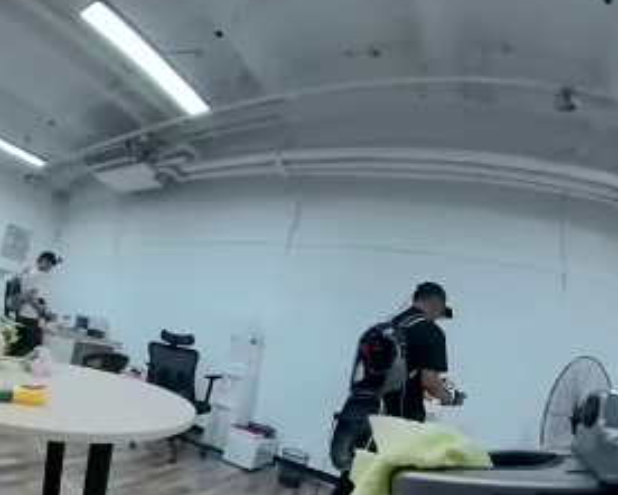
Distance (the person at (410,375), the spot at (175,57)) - 3.33 m
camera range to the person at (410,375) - 1.84 m
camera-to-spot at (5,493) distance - 0.97 m
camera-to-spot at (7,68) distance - 2.97 m
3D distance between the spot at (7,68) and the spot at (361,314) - 4.72 m
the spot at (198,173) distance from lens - 3.99 m
